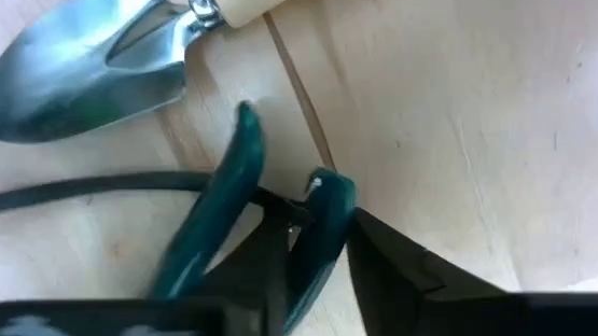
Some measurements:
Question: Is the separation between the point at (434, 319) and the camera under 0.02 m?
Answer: no

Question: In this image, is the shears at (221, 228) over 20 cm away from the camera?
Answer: no

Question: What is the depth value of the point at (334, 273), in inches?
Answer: around 4.5 in

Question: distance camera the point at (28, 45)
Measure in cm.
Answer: around 9.4 cm

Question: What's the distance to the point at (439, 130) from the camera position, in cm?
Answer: around 10.5 cm

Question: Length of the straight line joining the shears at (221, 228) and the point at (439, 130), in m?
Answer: around 0.069 m

